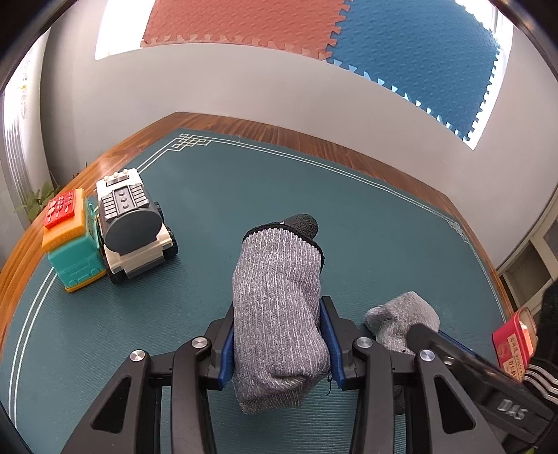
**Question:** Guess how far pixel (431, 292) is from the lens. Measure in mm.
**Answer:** 235 millimetres

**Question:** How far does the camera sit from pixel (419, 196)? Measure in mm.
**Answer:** 479 millimetres

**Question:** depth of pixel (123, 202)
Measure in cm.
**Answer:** 11.3 centimetres

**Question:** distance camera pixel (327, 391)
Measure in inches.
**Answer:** 5.2 inches

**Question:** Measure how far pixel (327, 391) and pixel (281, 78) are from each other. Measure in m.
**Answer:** 0.639 metres

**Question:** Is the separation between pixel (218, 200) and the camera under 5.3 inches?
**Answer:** nope

